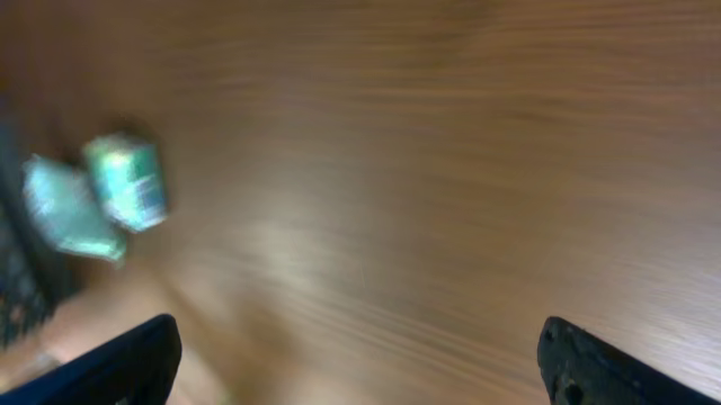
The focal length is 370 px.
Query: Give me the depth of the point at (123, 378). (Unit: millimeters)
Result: Looks like 73 millimeters.
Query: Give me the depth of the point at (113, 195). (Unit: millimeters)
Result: Looks like 329 millimeters.
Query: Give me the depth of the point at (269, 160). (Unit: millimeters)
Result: Looks like 257 millimeters.
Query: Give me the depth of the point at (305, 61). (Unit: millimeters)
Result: Looks like 213 millimeters.
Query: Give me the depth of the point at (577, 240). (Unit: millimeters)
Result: Looks like 172 millimeters.
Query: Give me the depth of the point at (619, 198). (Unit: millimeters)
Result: Looks like 158 millimeters.
